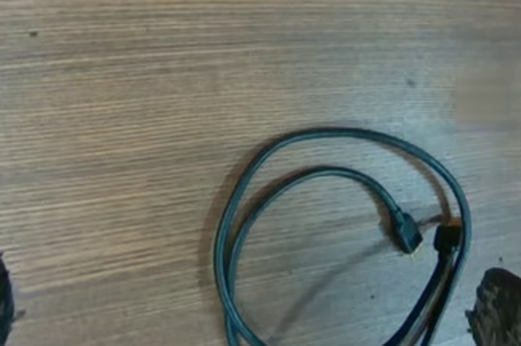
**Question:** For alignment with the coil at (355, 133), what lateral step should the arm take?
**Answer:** Right 0.06 metres.

